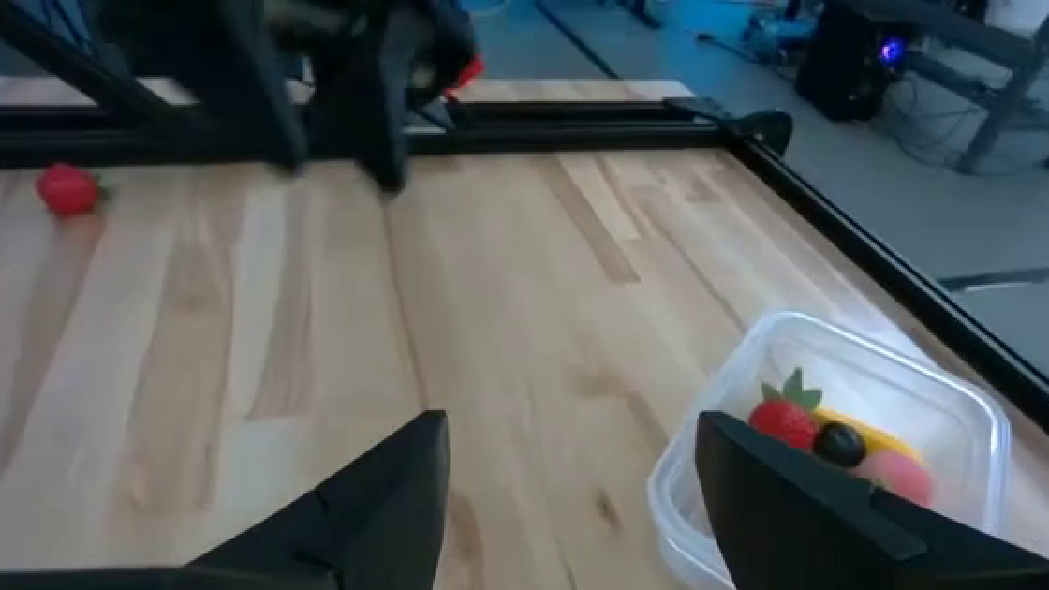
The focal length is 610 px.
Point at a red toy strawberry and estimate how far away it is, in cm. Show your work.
Location: (70, 188)
Edges: (50, 209), (85, 173)
Size in pixels = √((85 - 50)² + (209 - 173)²) = 50 px
Actual size ≈ 3.3 cm
Depth = focal length · actual size / size in pixels = 610 · 3.3 / 50 = 40.3 cm
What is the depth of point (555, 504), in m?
0.284
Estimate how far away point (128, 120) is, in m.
0.461
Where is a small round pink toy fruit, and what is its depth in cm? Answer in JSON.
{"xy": [890, 469], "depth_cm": 28.5}
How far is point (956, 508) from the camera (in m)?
0.304
